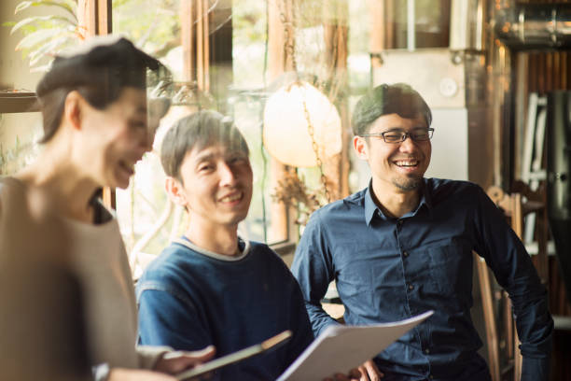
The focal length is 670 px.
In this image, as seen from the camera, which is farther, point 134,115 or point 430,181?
point 430,181

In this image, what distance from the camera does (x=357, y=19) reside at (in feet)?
6.75

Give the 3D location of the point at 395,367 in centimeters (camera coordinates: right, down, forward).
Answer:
(25, 40, 151)

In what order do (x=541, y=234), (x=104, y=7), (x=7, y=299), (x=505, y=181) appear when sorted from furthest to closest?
(x=505, y=181) > (x=541, y=234) > (x=104, y=7) > (x=7, y=299)

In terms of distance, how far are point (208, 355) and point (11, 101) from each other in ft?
1.44

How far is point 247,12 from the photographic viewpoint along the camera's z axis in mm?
1490

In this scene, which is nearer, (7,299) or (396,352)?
(7,299)

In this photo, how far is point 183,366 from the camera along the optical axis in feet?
3.03

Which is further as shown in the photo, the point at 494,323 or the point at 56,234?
the point at 494,323

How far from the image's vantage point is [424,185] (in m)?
1.52

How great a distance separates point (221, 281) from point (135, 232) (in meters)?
0.17

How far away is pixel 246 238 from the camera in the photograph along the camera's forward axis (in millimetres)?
1219

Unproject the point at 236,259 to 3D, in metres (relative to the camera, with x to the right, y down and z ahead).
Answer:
(-0.08, 0.11, 1.12)

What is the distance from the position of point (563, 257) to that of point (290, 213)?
302 centimetres

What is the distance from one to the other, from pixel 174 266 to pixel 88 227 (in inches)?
8.8

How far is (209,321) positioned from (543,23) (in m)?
3.32

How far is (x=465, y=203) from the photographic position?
1.55 meters

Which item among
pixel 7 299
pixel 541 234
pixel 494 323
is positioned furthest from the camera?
pixel 541 234

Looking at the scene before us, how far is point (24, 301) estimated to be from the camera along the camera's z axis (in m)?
0.79

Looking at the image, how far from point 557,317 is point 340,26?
135 inches

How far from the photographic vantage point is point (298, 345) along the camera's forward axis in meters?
1.24

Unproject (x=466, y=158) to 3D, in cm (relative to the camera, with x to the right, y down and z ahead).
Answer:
(54, -10, 198)

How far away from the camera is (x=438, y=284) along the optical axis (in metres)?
1.50
